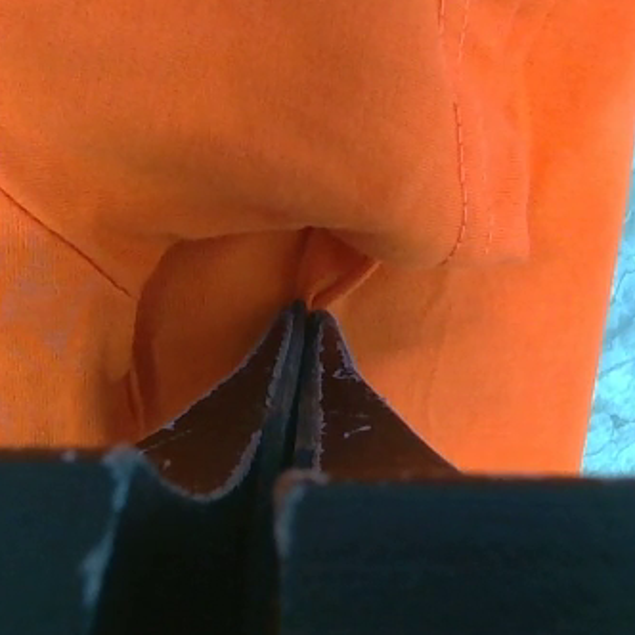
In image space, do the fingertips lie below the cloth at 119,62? yes
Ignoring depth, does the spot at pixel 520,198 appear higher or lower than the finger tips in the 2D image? higher
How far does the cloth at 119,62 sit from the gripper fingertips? about 6.7cm
